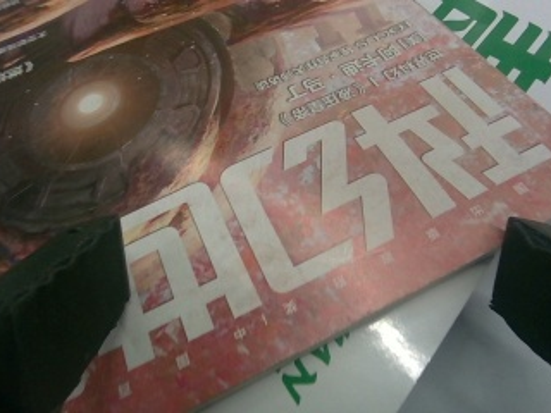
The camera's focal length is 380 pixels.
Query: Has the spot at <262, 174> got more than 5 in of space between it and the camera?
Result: No
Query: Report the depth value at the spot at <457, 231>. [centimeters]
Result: 8.3
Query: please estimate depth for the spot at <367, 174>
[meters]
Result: 0.092
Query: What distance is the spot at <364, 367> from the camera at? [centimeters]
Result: 8.4
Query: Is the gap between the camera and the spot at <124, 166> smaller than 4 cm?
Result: No
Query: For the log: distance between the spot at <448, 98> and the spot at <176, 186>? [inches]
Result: 3.0
